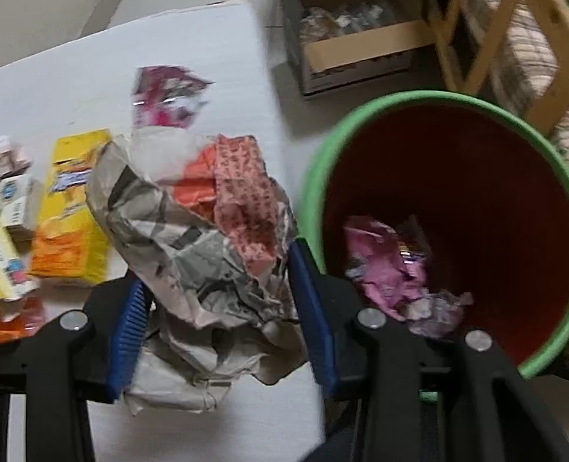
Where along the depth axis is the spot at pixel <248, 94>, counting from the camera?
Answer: 327mm.
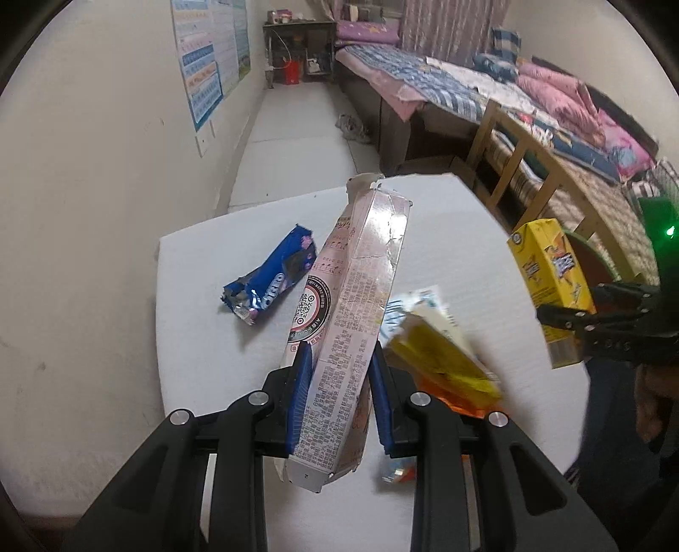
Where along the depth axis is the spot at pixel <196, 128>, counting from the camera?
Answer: 658mm.
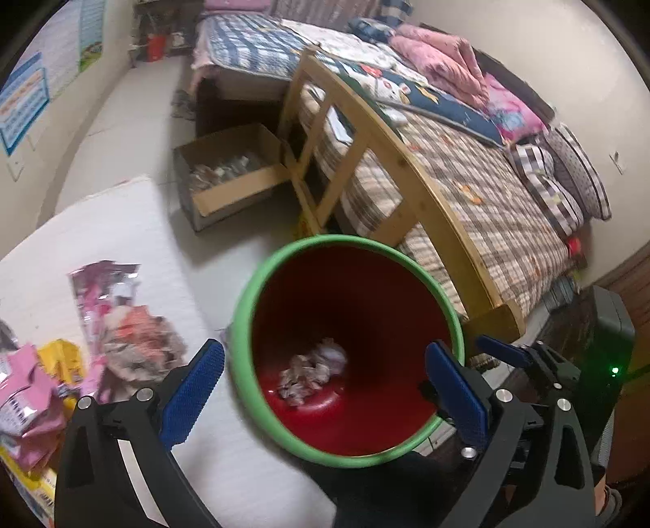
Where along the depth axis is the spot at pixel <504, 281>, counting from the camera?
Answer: 469mm.
